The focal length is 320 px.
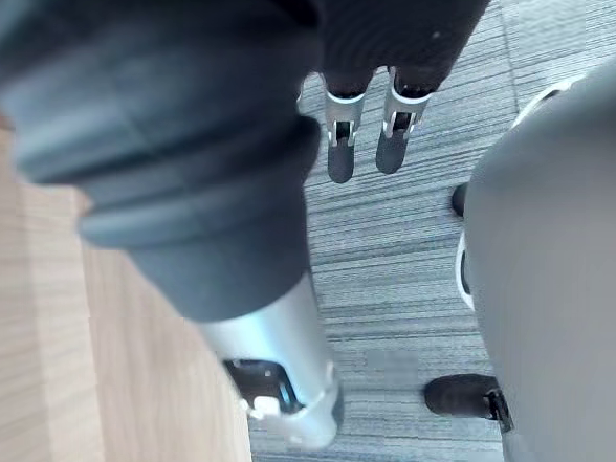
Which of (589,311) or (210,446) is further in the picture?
(210,446)

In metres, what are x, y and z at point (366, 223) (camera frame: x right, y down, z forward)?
(0.110, -0.013, 0.600)

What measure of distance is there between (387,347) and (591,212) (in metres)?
0.536

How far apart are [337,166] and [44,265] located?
2.425ft

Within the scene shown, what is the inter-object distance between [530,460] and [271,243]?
0.490 ft

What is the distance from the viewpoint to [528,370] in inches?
4.53

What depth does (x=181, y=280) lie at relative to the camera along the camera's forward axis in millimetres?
69

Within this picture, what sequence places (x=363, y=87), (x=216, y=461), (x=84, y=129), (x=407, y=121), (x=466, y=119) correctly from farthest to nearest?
1. (x=216, y=461)
2. (x=466, y=119)
3. (x=407, y=121)
4. (x=363, y=87)
5. (x=84, y=129)

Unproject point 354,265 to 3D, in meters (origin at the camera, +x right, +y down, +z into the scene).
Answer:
(0.090, 0.067, 0.605)

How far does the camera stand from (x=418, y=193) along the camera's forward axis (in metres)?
0.571

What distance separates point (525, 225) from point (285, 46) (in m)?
0.105

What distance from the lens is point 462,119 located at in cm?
55.2

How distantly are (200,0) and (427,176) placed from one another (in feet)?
1.872

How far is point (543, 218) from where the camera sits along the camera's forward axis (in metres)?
0.108

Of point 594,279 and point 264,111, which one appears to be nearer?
point 264,111

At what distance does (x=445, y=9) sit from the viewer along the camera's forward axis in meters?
0.070

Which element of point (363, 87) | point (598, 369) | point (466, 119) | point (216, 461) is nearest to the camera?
point (598, 369)

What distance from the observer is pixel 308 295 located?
4.56 inches

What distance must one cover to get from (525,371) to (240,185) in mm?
127

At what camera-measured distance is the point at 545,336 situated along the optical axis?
10.8 cm

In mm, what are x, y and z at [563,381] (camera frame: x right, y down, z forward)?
(86, 51, 103)

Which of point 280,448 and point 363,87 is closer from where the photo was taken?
point 363,87

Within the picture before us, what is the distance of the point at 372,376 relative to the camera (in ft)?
1.918
